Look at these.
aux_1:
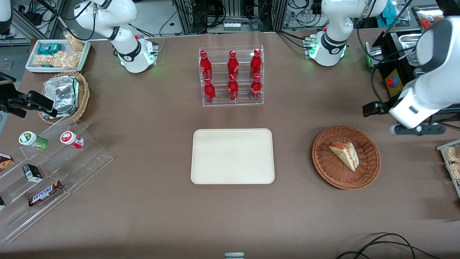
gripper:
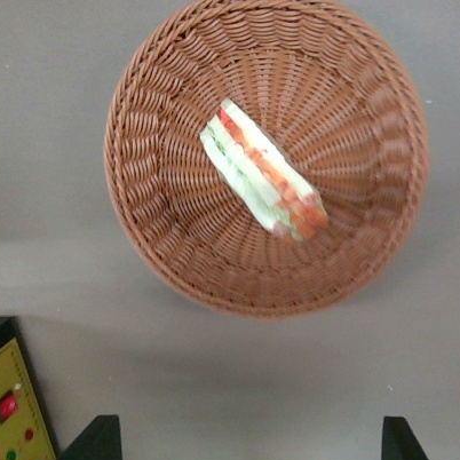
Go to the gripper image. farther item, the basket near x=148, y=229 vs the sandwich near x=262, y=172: The basket
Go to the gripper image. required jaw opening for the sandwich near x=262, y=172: 0.052 m
